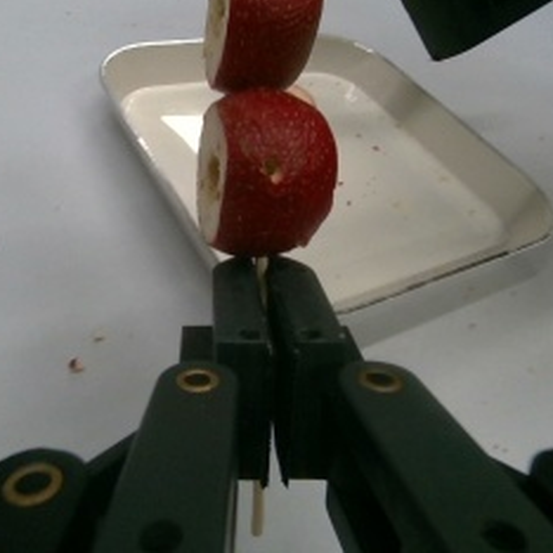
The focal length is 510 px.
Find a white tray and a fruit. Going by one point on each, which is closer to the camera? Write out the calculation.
White tray: pixel (440, 206), depth ~ 21.5 cm
Fruit: pixel (265, 145), depth ~ 8.6 cm
Depths: 8.6 < 21.5
Closer: fruit
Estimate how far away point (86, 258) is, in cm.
16.4
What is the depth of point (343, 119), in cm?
24.4
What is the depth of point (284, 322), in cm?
8.1
